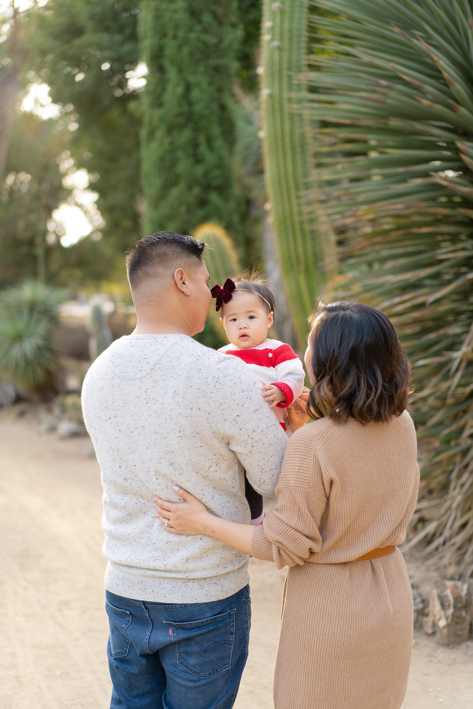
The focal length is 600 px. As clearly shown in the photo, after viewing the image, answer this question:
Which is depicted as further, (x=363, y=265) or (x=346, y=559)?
(x=363, y=265)

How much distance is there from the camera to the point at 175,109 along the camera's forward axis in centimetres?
1030

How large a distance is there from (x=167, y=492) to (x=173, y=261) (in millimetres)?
657

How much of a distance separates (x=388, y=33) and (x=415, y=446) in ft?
12.7

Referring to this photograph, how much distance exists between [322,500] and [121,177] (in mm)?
13741

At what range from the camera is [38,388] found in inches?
495

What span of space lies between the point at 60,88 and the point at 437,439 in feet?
39.2

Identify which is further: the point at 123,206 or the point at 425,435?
the point at 123,206

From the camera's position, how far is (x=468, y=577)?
421cm

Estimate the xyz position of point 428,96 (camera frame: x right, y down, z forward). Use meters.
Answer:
(1.39, -1.87, 4.31)

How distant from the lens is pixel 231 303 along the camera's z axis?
2.32 meters

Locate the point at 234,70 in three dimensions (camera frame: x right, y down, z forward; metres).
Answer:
(-0.03, -5.17, 10.84)

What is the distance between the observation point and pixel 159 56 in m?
10.4

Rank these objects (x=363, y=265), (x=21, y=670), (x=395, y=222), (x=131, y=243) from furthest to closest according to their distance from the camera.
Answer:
(x=363, y=265), (x=395, y=222), (x=21, y=670), (x=131, y=243)

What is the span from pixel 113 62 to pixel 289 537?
1319 centimetres

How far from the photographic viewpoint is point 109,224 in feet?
50.1

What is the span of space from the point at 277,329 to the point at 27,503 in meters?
3.75

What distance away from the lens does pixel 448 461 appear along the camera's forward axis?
4.52m

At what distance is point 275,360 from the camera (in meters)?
2.27

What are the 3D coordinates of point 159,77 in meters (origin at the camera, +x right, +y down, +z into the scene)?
(-1.36, -4.88, 10.50)

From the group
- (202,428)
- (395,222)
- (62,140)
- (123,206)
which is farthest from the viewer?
(62,140)

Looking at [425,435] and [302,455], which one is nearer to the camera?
[302,455]

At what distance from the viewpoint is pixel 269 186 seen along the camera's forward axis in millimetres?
5500
